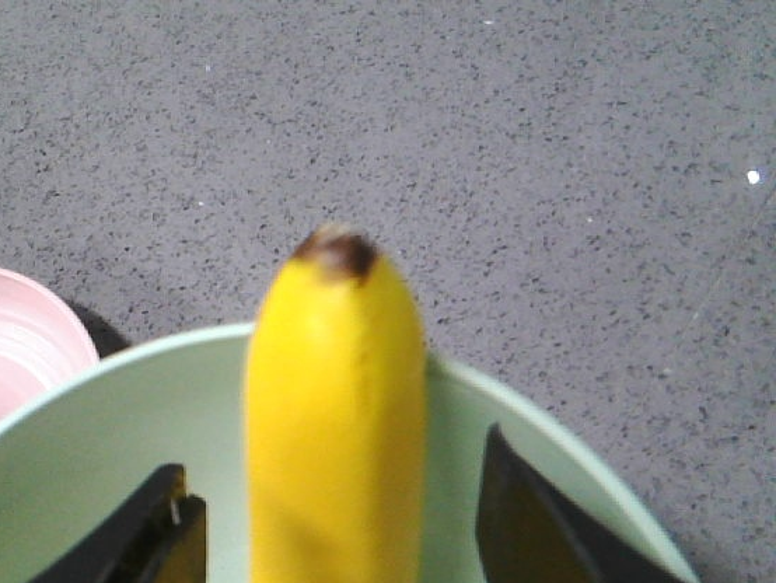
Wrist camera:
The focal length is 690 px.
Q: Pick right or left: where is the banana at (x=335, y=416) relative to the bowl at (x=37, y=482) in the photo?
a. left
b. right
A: b.
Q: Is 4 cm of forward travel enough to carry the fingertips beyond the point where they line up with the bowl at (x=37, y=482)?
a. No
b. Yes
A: a.
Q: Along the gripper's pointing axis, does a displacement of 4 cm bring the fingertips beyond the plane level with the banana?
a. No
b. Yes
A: b.
